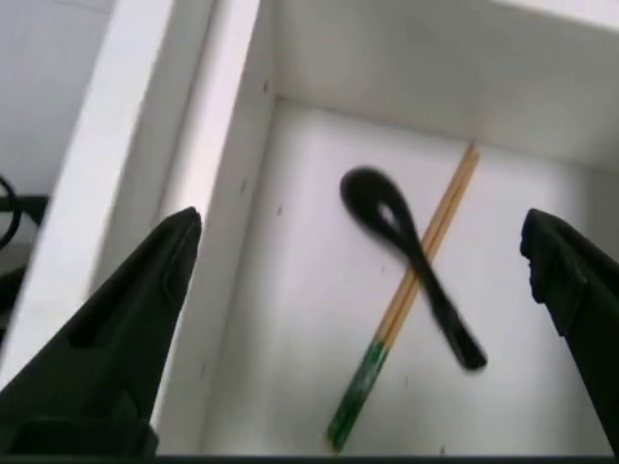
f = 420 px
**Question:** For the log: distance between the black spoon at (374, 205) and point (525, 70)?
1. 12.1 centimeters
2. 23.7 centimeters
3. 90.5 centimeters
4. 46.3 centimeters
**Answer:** 1

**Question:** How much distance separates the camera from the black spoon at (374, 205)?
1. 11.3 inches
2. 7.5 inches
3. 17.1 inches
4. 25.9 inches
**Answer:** 1

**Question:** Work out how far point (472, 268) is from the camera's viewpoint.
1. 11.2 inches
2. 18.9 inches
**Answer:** 1

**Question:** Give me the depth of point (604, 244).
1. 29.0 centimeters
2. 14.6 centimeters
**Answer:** 1

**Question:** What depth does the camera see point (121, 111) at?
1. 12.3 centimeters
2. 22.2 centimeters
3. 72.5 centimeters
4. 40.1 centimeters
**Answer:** 1

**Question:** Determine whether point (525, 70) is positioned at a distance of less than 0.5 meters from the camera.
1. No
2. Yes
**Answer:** 2

